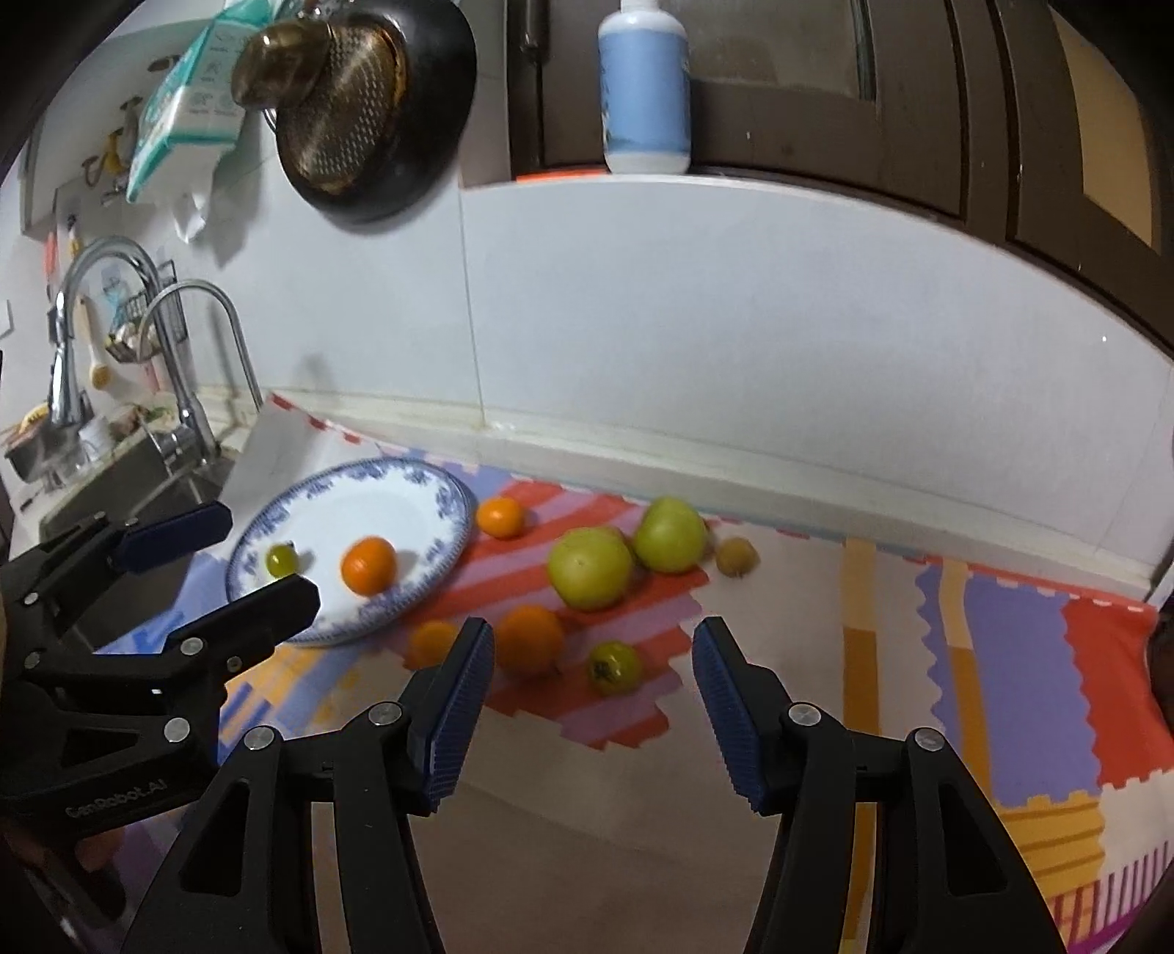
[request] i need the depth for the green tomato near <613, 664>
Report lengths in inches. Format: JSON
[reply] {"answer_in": 8.6}
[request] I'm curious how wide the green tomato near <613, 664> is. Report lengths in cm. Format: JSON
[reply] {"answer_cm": 2.8}
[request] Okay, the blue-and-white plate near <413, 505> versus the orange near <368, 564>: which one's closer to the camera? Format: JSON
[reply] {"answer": "orange"}
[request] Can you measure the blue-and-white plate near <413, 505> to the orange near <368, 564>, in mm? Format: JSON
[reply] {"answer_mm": 102}
